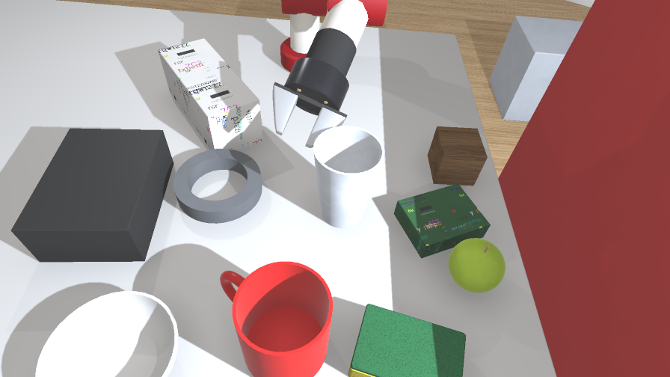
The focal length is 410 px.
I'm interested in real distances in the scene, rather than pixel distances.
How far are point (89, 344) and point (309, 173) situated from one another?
32.4 cm

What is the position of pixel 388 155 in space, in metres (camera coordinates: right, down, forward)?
(0.081, -0.049, 0.613)

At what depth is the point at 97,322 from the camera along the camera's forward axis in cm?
40.3

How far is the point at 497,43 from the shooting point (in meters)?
2.16

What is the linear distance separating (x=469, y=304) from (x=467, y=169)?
0.19m

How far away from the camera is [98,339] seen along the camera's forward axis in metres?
0.40

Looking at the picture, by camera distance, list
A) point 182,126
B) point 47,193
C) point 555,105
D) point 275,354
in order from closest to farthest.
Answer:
point 275,354, point 47,193, point 182,126, point 555,105

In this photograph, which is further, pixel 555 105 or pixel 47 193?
pixel 555 105

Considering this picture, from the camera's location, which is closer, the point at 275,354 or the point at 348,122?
the point at 275,354

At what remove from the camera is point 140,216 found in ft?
1.49

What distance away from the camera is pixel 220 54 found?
0.76m

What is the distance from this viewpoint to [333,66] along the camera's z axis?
46.9 centimetres

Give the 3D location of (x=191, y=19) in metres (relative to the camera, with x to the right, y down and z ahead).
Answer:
(-0.297, -0.351, 0.844)

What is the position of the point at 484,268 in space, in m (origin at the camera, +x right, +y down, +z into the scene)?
(0.160, 0.086, 0.433)

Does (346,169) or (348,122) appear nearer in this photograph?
(346,169)

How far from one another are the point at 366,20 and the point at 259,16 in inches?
73.76

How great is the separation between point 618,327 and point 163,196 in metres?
0.75

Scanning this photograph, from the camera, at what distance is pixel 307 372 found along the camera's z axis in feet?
1.23

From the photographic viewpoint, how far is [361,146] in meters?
0.49

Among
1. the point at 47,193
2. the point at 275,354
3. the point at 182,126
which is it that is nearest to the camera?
the point at 275,354

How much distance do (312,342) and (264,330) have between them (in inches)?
4.37

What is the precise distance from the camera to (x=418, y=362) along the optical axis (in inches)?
15.11

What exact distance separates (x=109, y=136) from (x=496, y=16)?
7.939ft
